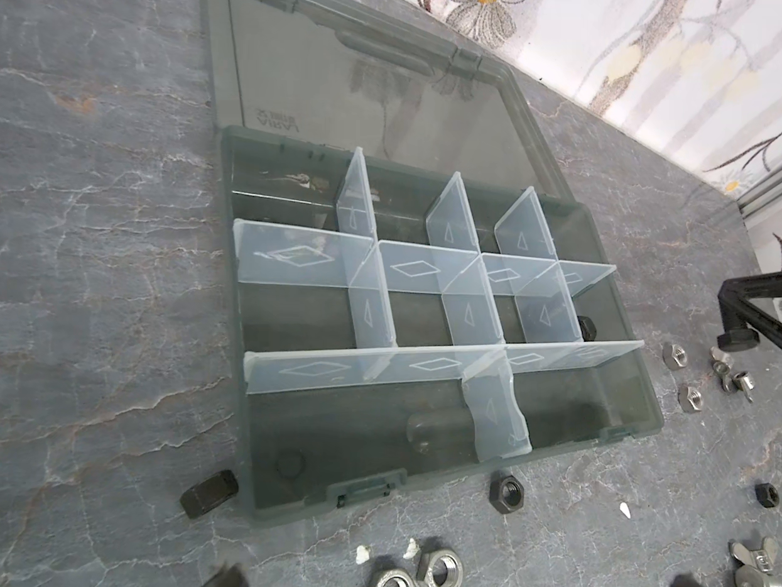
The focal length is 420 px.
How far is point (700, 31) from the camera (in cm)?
53.7
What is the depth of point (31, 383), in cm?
18.9
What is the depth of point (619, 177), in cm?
54.2
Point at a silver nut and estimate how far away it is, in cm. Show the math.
Pixel: (442, 572)
Edge pixels: (417, 573), (463, 573)
Size in the image = 463 − 417 = 46 px
Real size ≈ 2.7 cm
Depth = focal length × real size / size in the image = 420 × 2.7 / 46 = 24.7 cm
